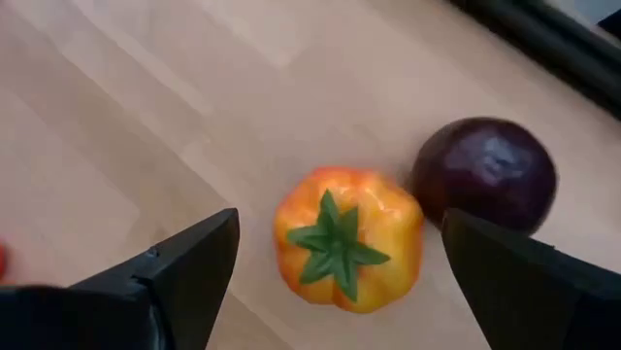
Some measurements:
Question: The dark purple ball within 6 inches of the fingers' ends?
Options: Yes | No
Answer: Yes

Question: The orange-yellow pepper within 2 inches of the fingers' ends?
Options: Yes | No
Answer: Yes

